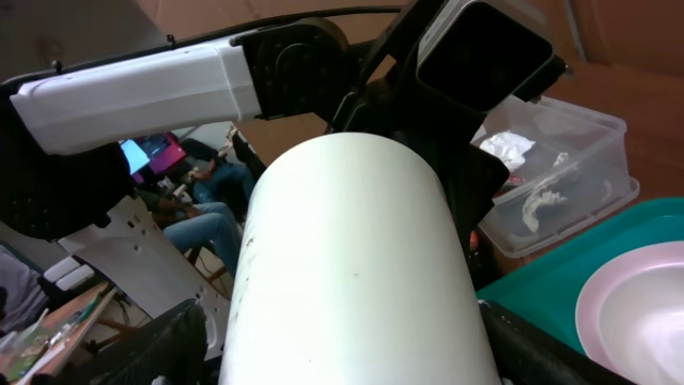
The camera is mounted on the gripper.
### Where would the bowl at (631, 301) land, top or bottom, once the image is given a quarter-turn clockwise?
Bottom.

### Hooking the teal tray at (538, 290) and towing it rightward across the picture would take it which way, away from the centre or toward the centre?
Away from the centre.

